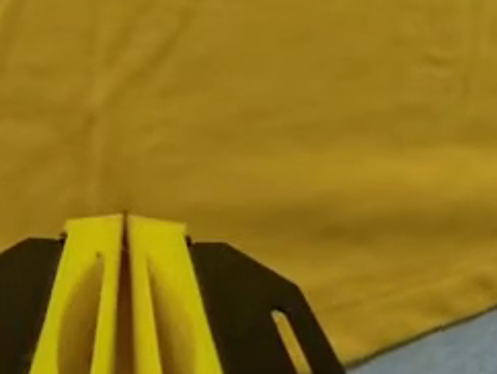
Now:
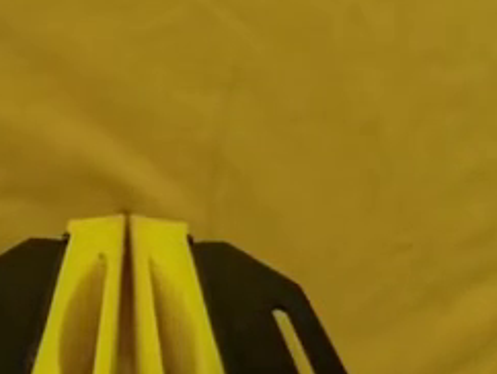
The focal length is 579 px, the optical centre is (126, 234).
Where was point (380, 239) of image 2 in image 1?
[421, 56]
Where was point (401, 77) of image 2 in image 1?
out of view
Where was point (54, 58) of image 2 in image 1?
out of view
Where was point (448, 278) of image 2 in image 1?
out of view
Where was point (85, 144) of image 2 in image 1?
out of view
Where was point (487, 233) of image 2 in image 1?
out of view
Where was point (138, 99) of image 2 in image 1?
out of view
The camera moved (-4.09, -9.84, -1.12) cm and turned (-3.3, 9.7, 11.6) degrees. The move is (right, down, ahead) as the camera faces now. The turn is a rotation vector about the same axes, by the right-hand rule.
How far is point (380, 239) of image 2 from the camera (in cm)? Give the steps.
Match in image 1: (421, 56)
Lens distortion: too large to triangulate
Depth ~ 21.8 cm
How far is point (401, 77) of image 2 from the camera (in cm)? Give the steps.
Match in image 1: out of view, so can't triangulate
Depth ~ 21.8 cm
